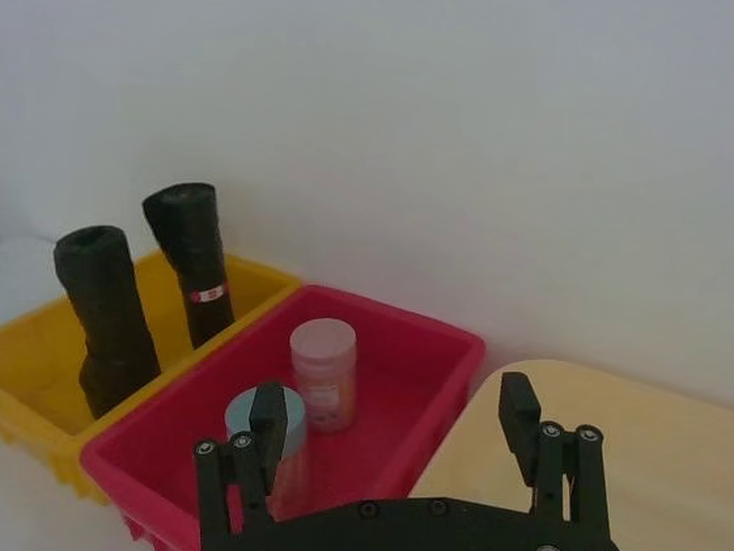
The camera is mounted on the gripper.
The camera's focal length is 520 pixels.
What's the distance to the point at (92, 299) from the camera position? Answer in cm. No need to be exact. It's 36 cm away.
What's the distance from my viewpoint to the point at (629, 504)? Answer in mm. 347 mm, roughly.
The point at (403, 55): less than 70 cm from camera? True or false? True.
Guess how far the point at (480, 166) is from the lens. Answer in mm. 360 mm or so.
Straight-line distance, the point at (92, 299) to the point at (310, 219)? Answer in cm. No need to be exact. My estimate is 19 cm.
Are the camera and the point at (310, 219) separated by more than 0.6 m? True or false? False.
